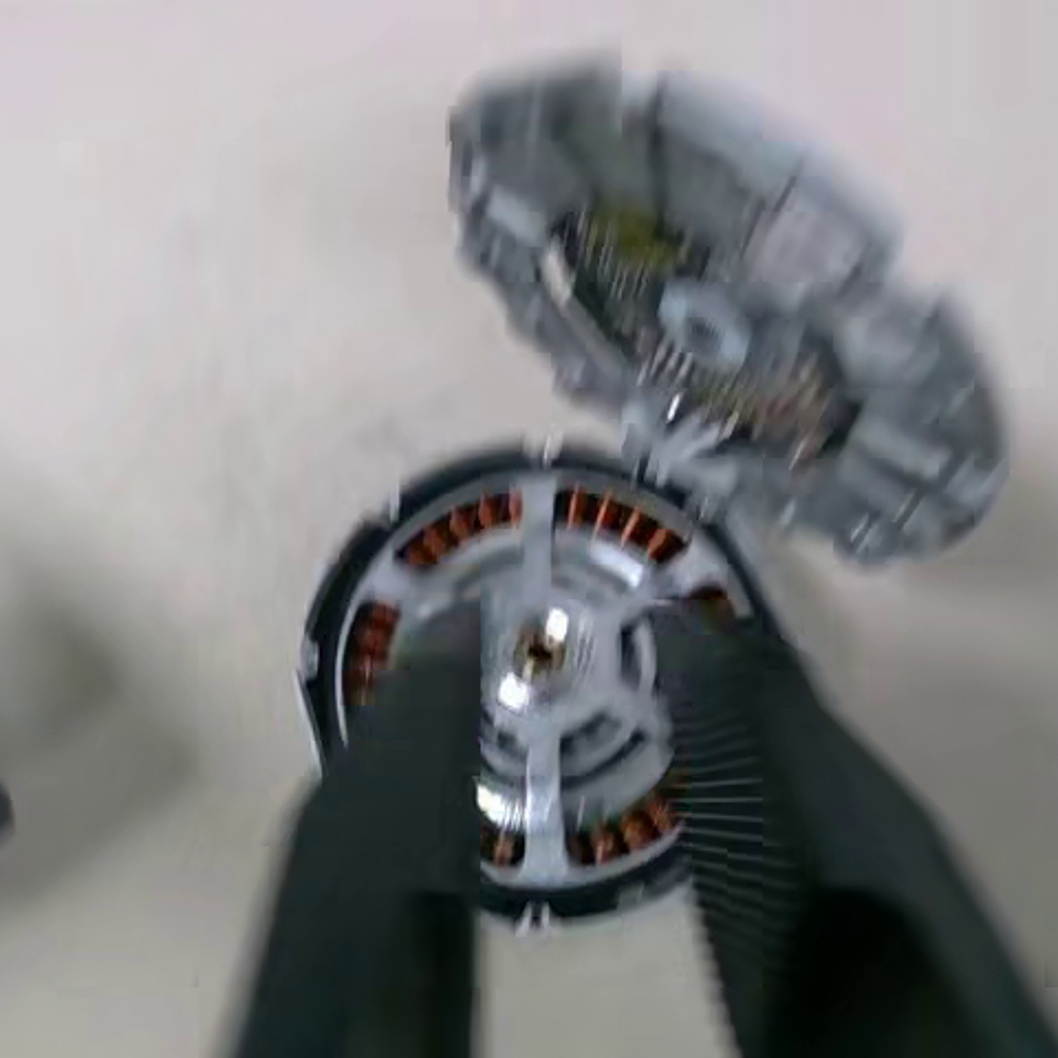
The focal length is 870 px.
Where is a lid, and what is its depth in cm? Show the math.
Location: (693, 270)
Endpoints: (496, 82), (960, 534)
Size in the image = √((960 − 496)² + (534 − 82)²) = 648 px
Real size ≈ 8.8 cm
Depth = focal length × real size ÷ size in the image = 870 × 8.8 ÷ 648 = 11.8 cm
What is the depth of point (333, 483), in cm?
21.0
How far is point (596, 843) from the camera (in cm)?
14.6
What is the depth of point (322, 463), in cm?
21.3
